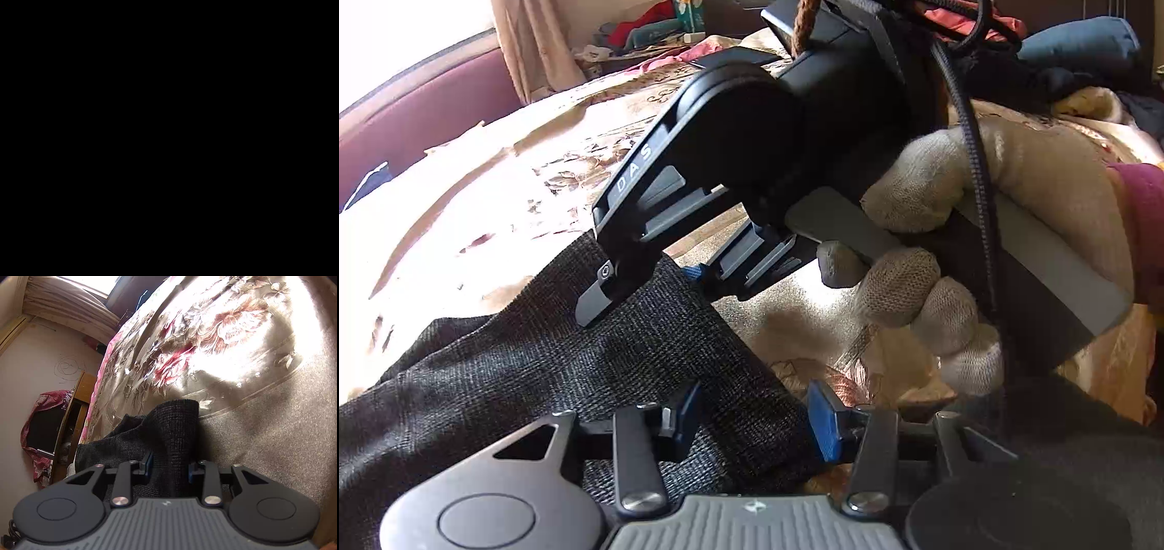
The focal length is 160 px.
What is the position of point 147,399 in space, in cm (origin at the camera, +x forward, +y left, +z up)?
(27.6, 3.3, 3.1)

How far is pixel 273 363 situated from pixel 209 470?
0.341 ft

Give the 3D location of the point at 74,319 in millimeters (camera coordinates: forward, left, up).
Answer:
(1734, 1398, 1491)

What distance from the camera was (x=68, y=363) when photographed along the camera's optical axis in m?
1.907

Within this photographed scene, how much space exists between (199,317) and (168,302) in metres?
0.265

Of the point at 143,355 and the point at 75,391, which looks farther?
the point at 75,391

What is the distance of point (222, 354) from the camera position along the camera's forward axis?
0.521 ft

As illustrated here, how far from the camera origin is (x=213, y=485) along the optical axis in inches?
2.60

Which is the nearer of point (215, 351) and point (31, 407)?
point (215, 351)

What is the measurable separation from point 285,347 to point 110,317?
2.330 m

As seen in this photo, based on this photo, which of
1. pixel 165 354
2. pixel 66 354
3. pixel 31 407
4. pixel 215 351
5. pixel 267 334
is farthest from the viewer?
pixel 66 354

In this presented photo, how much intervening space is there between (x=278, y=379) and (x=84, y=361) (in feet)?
8.423

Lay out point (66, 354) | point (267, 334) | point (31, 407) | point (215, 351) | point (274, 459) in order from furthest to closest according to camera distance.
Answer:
point (66, 354) → point (31, 407) → point (215, 351) → point (267, 334) → point (274, 459)

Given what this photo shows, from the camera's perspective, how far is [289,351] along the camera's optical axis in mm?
91

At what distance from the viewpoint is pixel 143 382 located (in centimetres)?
31.7

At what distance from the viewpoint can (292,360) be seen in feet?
0.283

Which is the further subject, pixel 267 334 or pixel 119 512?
pixel 267 334

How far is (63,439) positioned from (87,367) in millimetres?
1328

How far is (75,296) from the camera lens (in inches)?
56.49

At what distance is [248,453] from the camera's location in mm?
104

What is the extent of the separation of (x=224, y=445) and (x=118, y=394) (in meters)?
0.390

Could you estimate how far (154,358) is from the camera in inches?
12.62

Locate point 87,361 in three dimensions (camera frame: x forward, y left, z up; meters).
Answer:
(2.146, 1.237, 0.875)
